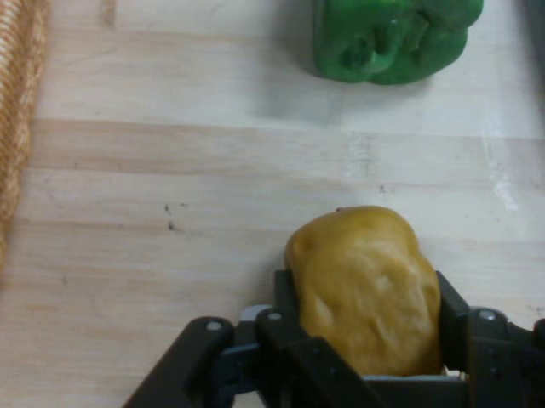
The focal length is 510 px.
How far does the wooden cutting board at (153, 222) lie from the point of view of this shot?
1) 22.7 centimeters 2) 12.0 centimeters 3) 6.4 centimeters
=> 1) 22.7 centimeters
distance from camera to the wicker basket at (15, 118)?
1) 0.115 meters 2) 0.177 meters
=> 2) 0.177 meters
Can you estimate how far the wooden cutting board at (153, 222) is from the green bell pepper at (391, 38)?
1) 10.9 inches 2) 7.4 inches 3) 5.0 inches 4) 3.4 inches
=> 3) 5.0 inches
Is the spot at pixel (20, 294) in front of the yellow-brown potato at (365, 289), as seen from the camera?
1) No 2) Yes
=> 1) No
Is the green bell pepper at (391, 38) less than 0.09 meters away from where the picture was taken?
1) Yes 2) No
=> 2) No
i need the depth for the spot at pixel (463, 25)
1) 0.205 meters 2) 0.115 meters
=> 1) 0.205 meters
